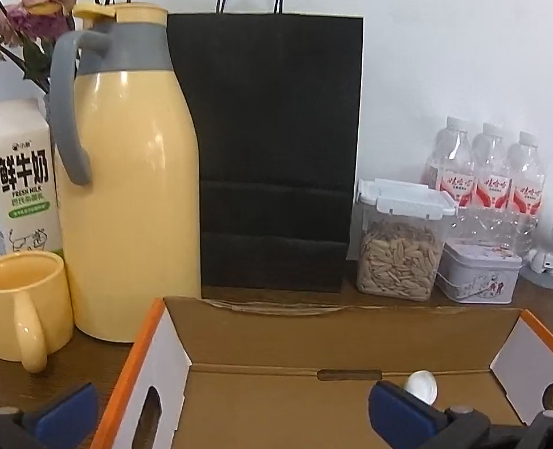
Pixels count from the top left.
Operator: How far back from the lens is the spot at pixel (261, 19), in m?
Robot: The spot at pixel (261, 19) sits about 0.439 m away.
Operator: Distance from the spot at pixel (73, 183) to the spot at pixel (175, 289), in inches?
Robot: I get 5.4 in.
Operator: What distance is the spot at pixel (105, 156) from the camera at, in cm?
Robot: It's roughly 32.4 cm from the lens.
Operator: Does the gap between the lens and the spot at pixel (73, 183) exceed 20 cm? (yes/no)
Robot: yes
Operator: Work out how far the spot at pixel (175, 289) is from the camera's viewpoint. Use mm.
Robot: Looks like 388 mm.
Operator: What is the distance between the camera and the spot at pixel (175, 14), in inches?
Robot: 17.4 in from the camera.
